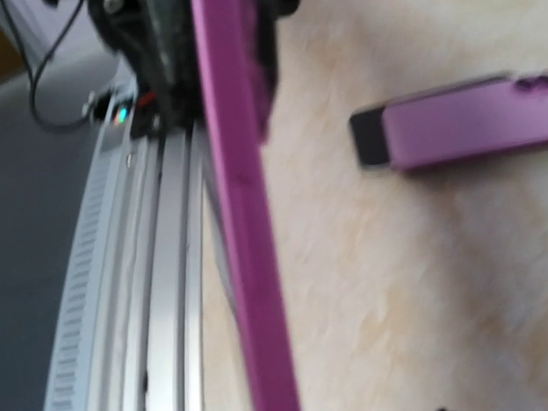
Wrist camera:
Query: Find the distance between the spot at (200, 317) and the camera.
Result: ~303 millimetres.
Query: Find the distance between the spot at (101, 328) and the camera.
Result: ~319 millimetres.
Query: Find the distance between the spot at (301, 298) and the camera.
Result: ~290 millimetres.
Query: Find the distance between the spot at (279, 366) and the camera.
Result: ~64 millimetres.
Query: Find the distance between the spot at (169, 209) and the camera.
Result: ~377 millimetres.
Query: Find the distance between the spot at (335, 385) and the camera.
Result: ~248 millimetres.
